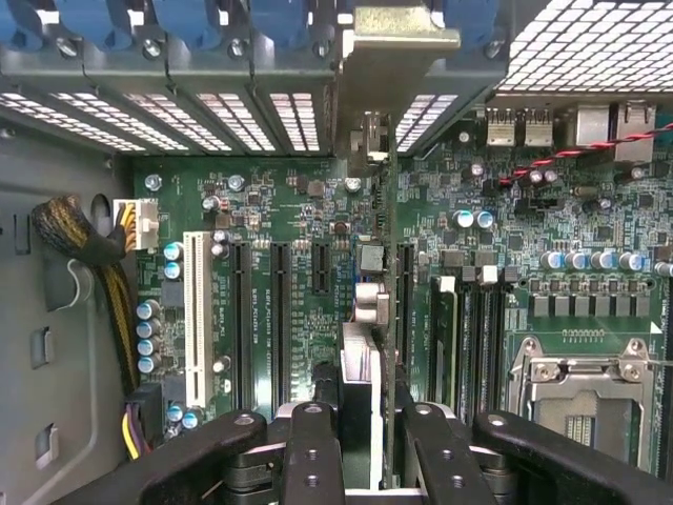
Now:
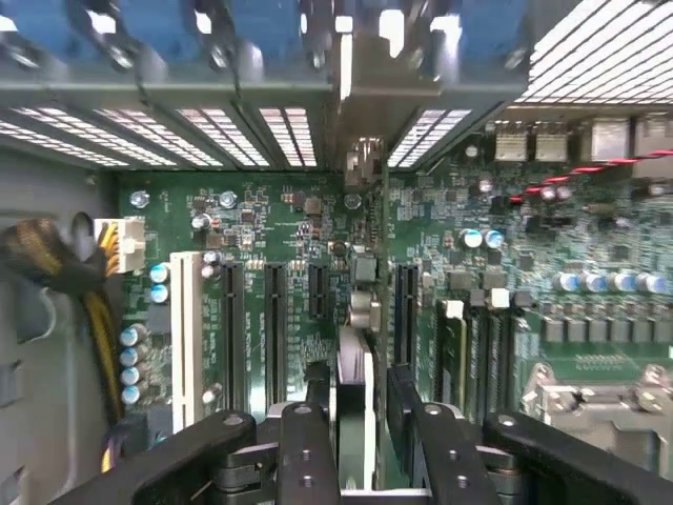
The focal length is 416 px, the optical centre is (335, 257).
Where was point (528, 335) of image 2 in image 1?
[517, 310]
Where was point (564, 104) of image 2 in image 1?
[549, 92]
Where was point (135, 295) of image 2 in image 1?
[149, 272]
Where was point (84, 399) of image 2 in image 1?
[104, 367]
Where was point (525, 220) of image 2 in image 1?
[514, 202]
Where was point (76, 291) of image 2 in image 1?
[98, 265]
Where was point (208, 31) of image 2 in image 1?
[226, 23]
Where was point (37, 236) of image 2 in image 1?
[65, 211]
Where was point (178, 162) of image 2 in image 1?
[190, 147]
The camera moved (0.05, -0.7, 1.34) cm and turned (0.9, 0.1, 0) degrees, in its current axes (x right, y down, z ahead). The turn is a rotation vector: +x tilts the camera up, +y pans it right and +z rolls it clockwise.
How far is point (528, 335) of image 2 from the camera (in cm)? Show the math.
Match in image 1: (517, 310)
Lens distortion: small
Without the rotation = (517, 310) rotated by (-0.9, -0.1, 0) degrees = (517, 317)
Parallax in y = 317 - 335 = -18 px
Pixels from centre = 317 - 257 = 60 px
Depth = (focal length × move down - pixels from centre × move ahead) / parallax = (416 × (-0.7) - 60 × 1.34) / (-18) = (-291.2 - 80.4) / (-18) = -371.6 / (-18) = 20.6 cm
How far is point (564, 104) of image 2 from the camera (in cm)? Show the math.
Match in image 1: (549, 92)
Lens distortion: small
Without the rotation = (549, 92) rotated by (-0.9, -0.1, 0) degrees = (547, 100)
Parallax in x = 547 - 564 = -17 px
Pixels from centre = 547 - 335 = 212 px
Depth = (focal length × move right - pixels from centre × move ahead) / parallax = (416 × 0.05 - 212 × 1.34) / (-17) = (20.8 - 284.08) / (-17) = -263.28 / (-17) = 15.5 cm
